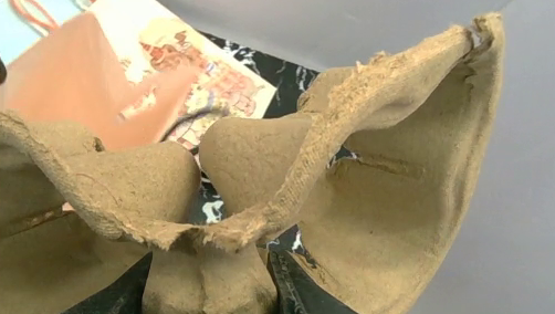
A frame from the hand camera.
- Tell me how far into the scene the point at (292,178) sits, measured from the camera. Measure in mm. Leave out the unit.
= 98
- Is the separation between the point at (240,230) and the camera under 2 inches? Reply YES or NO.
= NO
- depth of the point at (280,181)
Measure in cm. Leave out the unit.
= 11.0
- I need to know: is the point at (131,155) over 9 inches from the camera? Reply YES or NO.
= NO
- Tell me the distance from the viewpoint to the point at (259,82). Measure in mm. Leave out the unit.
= 730
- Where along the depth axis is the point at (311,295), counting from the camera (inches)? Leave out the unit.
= 4.0
